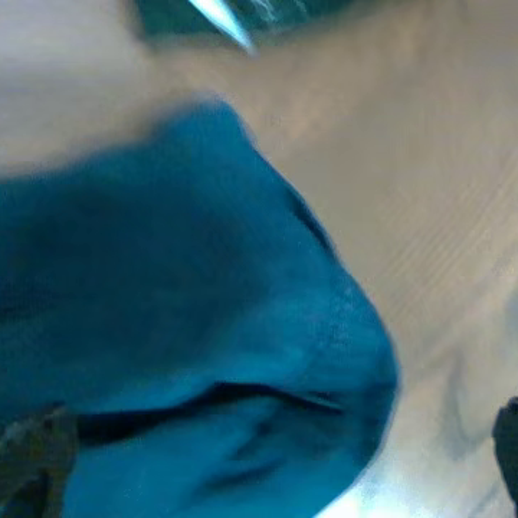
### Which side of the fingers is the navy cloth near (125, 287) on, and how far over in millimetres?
94 mm left

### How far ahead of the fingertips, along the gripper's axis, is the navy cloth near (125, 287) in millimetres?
approx. 167 mm

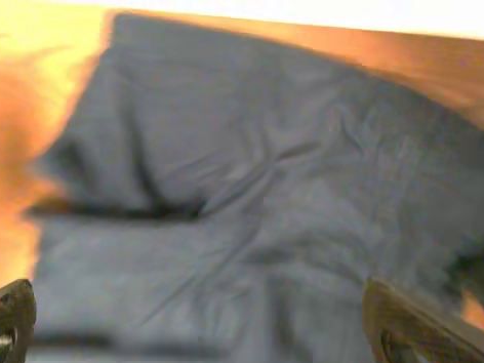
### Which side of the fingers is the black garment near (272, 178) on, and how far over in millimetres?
85 mm right

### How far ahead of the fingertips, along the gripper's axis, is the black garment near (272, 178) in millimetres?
approx. 273 mm

